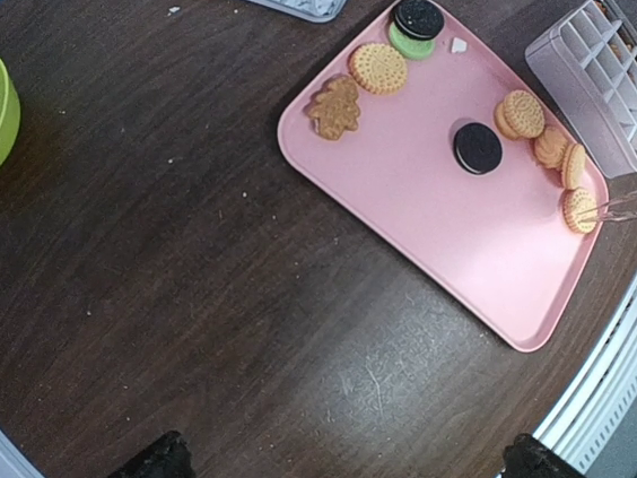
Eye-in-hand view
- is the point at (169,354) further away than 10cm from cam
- Yep
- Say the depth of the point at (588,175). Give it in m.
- I'd say 0.338m.
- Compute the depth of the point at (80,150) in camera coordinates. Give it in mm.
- About 257mm.
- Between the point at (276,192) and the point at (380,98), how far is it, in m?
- Roughly 0.117m.
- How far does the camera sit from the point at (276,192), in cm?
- Estimated at 28.2cm.
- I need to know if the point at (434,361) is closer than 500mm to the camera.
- Yep
